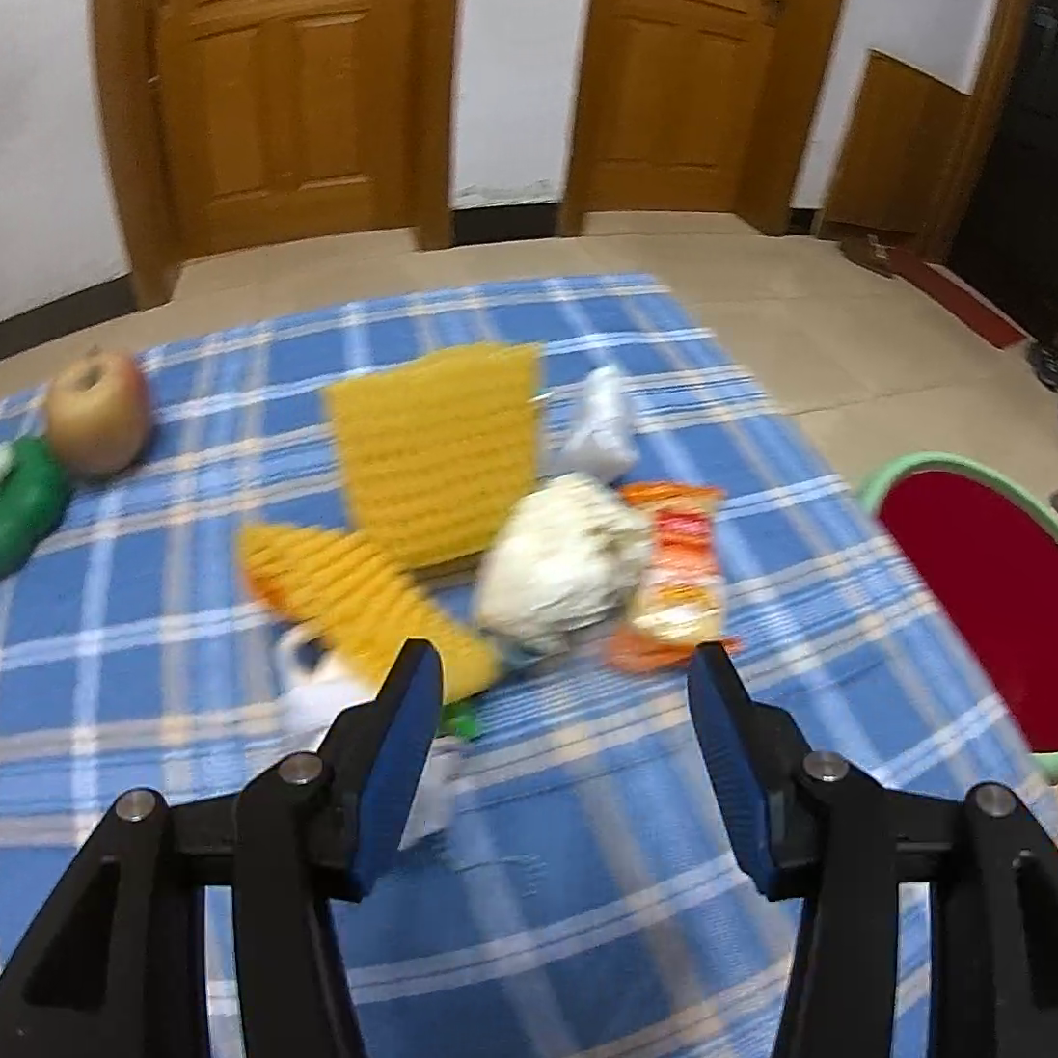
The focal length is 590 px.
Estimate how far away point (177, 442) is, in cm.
28.1
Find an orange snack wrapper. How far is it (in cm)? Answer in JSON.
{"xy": [676, 577], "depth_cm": 23.2}
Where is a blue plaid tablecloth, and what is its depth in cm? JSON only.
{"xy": [126, 665], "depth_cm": 19.1}
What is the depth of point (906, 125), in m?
1.815
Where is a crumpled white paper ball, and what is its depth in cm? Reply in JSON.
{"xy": [565, 562], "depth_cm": 19.0}
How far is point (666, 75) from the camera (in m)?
1.657
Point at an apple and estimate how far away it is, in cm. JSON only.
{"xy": [97, 413], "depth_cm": 22.7}
